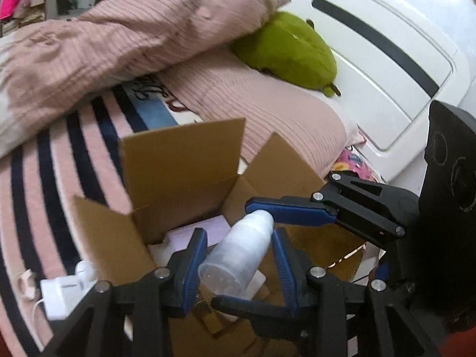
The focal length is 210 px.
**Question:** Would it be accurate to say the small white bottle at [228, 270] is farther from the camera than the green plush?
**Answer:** no

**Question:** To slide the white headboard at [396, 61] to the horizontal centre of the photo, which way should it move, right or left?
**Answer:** left

